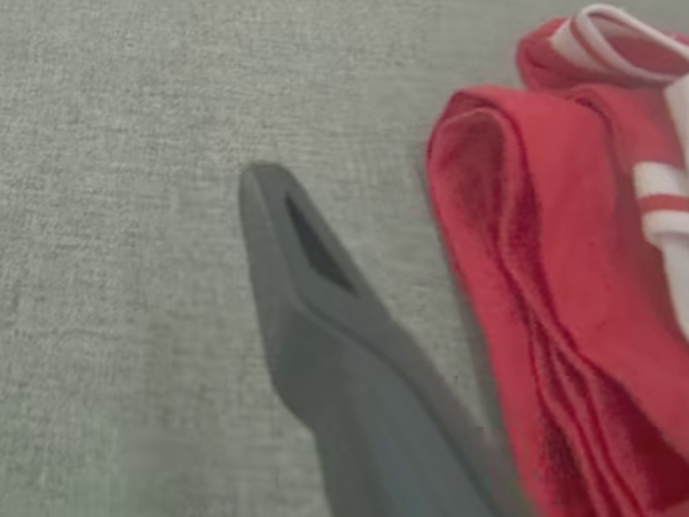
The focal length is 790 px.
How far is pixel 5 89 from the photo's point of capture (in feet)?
0.621

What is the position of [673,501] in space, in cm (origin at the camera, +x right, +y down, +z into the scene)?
(5.5, 4.2, 16.5)

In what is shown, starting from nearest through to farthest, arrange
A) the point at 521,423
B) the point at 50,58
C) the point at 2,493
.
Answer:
1. the point at 2,493
2. the point at 521,423
3. the point at 50,58

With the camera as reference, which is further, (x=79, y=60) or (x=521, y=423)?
(x=79, y=60)

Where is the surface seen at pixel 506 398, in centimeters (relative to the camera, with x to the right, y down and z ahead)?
(2.9, 2.7, 17.2)

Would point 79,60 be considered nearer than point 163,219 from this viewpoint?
No

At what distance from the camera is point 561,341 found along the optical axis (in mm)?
177

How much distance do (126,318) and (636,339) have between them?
0.099 meters

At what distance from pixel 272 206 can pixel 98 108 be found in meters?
0.112

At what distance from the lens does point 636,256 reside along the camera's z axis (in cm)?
18.7

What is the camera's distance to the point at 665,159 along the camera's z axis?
0.626 ft

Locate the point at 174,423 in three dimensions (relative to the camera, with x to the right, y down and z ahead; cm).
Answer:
(-3.2, 3.2, 15.3)

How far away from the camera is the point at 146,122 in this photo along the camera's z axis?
19.6 centimetres

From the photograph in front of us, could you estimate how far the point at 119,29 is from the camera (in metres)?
0.216

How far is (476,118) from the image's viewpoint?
0.202 metres

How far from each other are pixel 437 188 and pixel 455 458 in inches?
5.21

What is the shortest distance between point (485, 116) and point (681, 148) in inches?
1.51

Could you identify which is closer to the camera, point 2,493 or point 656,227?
point 2,493

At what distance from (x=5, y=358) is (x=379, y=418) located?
9.8cm

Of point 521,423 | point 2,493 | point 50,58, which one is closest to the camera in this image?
point 2,493

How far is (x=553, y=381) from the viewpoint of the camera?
17.7cm

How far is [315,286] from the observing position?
89 millimetres
